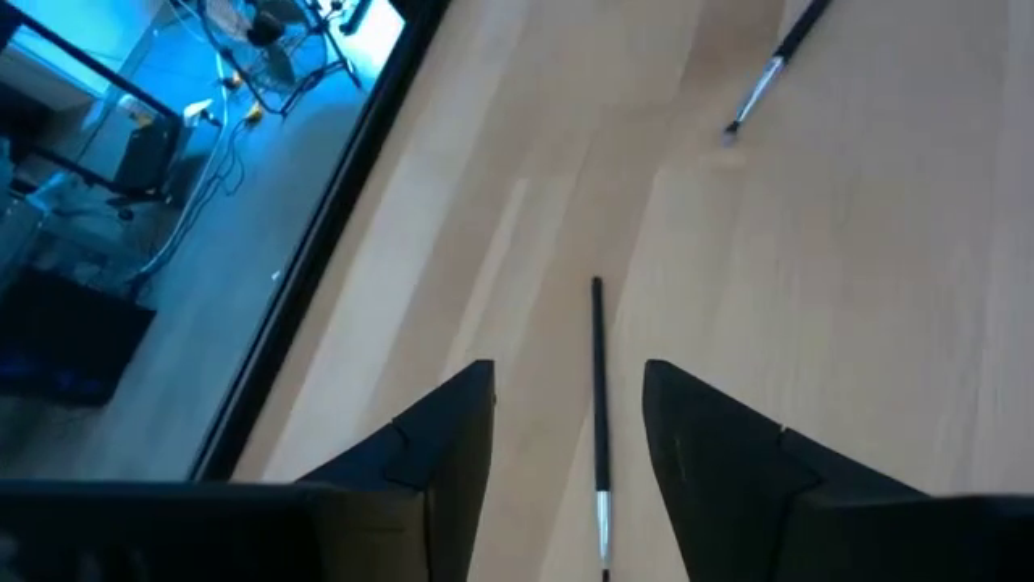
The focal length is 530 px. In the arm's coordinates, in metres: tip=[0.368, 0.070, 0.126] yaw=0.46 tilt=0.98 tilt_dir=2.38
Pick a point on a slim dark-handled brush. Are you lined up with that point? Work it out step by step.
Slim dark-handled brush: at (598, 403)
Going straight down, the gripper lands at: (703, 498)
Gap right in the picture ≈ -0.040 m
Gap up in the picture ≈ 0.046 m
Picture right, in the arm's axes = (cos(yaw), sin(yaw)) = (cos(0.46), sin(0.46)) = (0.896, 0.444)
Picture up, in the arm's axes = (-sin(yaw), cos(yaw)) = (-0.444, 0.896)
Move = gap right · picture right + gap up · picture up = -0.040 · (0.896, 0.444) + 0.046 · (-0.444, 0.896) = (-0.056, 0.023) m
Goal = tip + move = (0.368, 0.070) + (-0.056, 0.023) = (0.312, 0.093) m
Length of the move = √((-0.056)² + 0.023²) = 0.061 m
Lined up (within 0.02 m)? 0.061 ≥ 0.02, so no
